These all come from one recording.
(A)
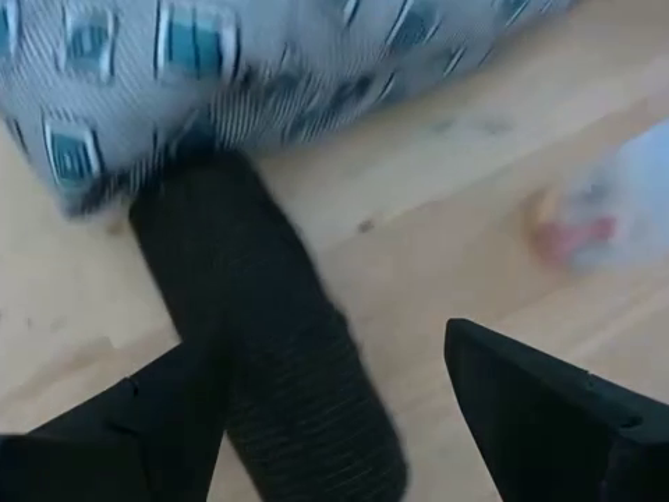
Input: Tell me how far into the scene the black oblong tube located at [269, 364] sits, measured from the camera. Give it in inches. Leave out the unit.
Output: 4.4
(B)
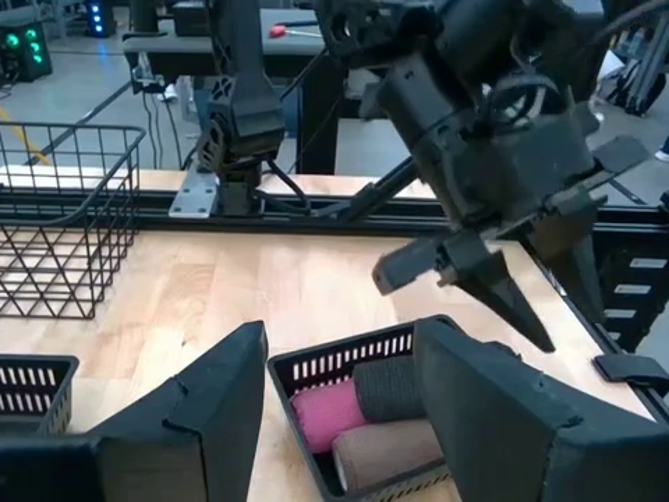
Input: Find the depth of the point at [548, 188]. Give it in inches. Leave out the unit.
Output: 9.8
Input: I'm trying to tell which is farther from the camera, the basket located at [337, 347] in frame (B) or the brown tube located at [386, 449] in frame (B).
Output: basket
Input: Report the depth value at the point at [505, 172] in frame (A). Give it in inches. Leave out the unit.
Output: 6.9
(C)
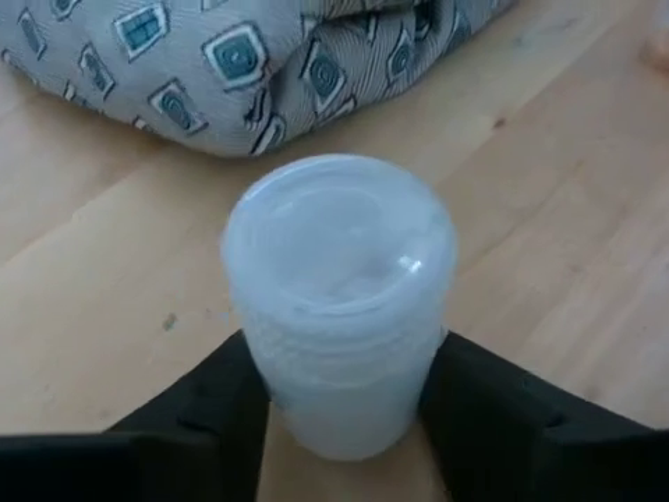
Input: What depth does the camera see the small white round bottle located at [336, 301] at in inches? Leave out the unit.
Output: 2.6
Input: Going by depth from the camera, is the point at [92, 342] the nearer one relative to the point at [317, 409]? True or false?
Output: false
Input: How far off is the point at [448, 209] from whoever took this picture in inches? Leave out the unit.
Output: 5.3
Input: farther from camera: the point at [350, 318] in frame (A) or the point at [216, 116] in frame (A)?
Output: point at [350, 318] in frame (A)
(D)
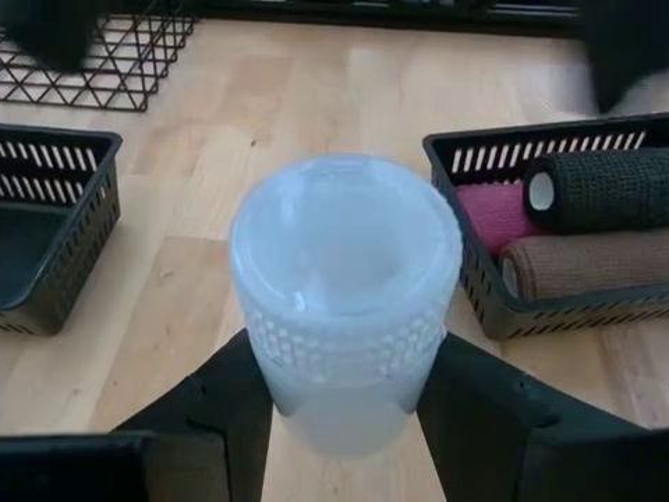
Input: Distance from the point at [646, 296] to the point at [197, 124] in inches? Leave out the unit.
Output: 11.6
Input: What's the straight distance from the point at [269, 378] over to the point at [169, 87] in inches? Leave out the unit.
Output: 13.8
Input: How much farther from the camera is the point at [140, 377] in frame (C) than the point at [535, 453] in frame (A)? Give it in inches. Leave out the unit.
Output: 1.5
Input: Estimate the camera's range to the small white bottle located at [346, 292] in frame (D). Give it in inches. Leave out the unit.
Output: 2.3
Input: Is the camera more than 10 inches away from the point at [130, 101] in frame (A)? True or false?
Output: false
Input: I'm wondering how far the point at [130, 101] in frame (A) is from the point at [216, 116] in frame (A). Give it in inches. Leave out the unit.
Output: 0.8
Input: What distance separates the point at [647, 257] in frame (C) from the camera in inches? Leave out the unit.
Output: 4.8
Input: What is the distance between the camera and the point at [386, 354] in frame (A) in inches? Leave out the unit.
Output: 6.1
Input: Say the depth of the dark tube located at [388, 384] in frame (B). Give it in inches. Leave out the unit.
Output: 12.1
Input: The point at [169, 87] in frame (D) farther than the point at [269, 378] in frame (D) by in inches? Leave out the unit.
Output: 11.3
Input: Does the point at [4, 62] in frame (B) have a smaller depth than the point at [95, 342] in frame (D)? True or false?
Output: false
